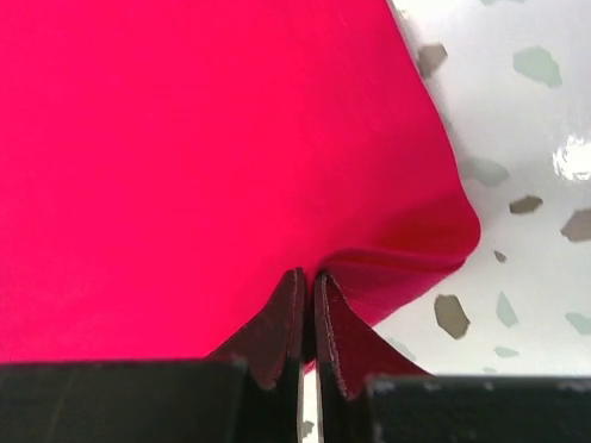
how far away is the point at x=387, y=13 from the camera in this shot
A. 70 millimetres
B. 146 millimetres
B
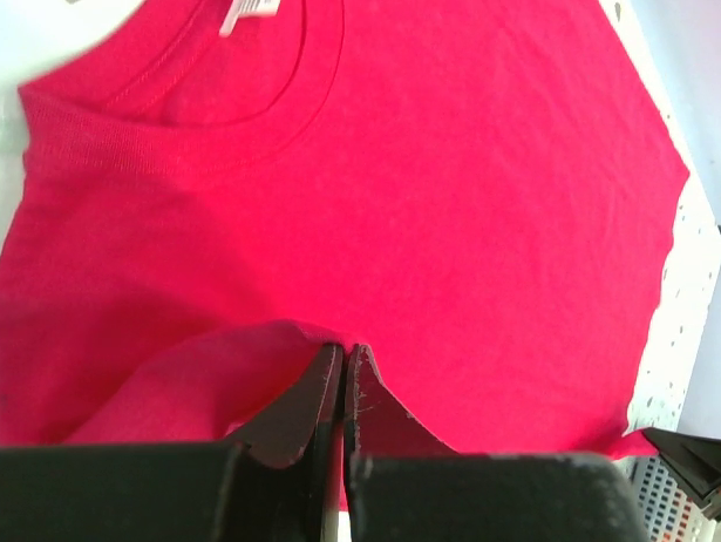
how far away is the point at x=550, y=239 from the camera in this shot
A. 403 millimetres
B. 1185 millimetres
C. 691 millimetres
A
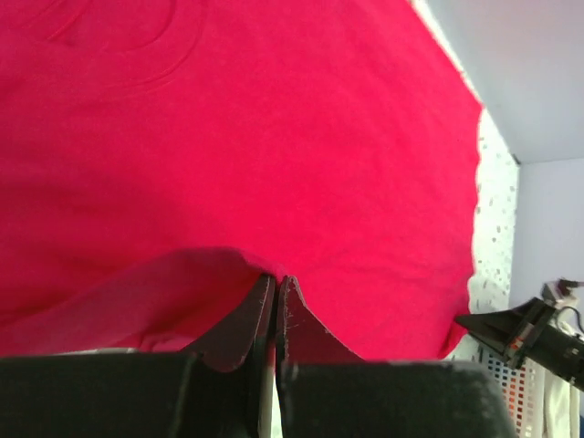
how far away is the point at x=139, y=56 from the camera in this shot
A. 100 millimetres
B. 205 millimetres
B
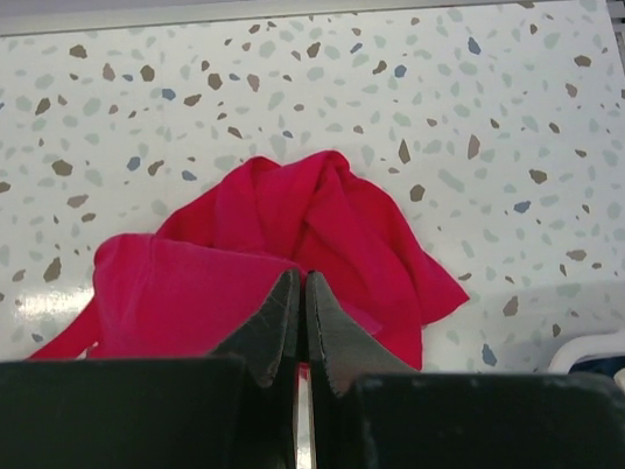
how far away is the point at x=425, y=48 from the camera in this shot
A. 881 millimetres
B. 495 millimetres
B
